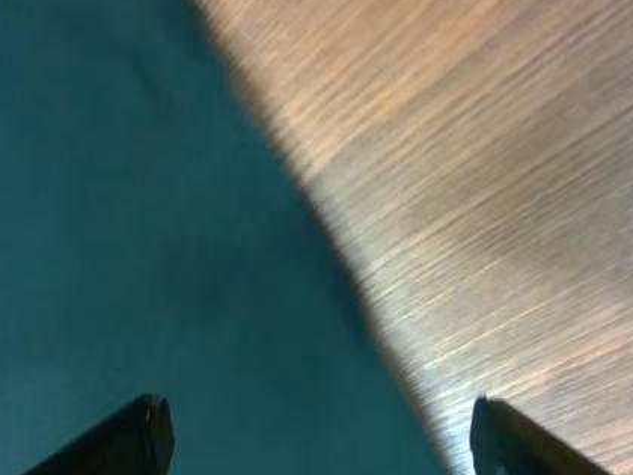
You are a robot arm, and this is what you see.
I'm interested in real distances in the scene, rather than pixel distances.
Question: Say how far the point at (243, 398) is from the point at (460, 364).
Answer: 3.1 in

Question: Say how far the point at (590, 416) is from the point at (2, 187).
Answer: 8.7 in

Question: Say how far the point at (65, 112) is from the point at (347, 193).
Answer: 4.3 in

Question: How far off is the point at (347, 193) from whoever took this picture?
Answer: 5.8 in

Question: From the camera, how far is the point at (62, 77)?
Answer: 6.8 in

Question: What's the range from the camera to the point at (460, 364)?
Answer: 5.7 in

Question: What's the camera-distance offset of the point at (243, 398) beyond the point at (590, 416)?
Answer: 1.6 in

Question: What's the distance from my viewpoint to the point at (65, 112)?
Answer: 6.9 in

